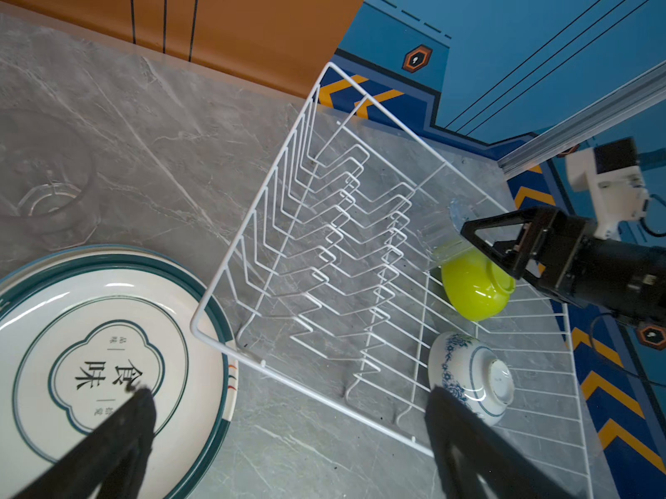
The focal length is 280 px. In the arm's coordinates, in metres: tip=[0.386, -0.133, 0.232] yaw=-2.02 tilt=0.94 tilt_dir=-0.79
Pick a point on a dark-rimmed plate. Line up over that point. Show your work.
Dark-rimmed plate: at (12, 367)
Where the gripper would land: (203, 385)
Gap right in the picture ≈ -0.135 m
Gap up in the picture ≈ 0.014 m
Picture right, in the arm's axes = (cos(yaw), sin(yaw)) = (cos(-2.02), sin(-2.02)) = (-0.434, -0.901)
Picture up, in the arm's axes = (-sin(yaw), cos(yaw)) = (0.901, -0.434)
Move = gap right × picture right + gap up × picture up = -0.135 × (-0.434, -0.901) + 0.014 × (0.901, -0.434) = (0.071, 0.116) m
New position = tip + move = (0.386, -0.133) + (0.071, 0.116) = (0.457, -0.017) m
Distance to move = √(0.071² + 0.116²) = 0.136 m
Lined up to begin with (within 0.02 m)? 0.136 ≥ 0.02, so no
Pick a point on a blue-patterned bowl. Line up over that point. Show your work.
Blue-patterned bowl: at (470, 375)
Where the gripper would land: (203, 385)
Gap right in the picture ≈ 0.309 m
Gap up in the picture ≈ 0.004 m
Picture right, in the arm's axes = (cos(yaw), sin(yaw)) = (cos(-2.02), sin(-2.02)) = (-0.434, -0.901)
Picture up, in the arm's axes = (-sin(yaw), cos(yaw)) = (0.901, -0.434)
Move = gap right × picture right + gap up × picture up = 0.309 × (-0.434, -0.901) + 0.004 × (0.901, -0.434) = (-0.131, -0.280) m
New position = tip + move = (0.386, -0.133) + (-0.131, -0.280) = (0.255, -0.413) m
Distance to move = √((-0.131)² + (-0.280)²) = 0.309 m
Lined up to begin with (within 0.02 m)? 0.309 ≥ 0.02, so no
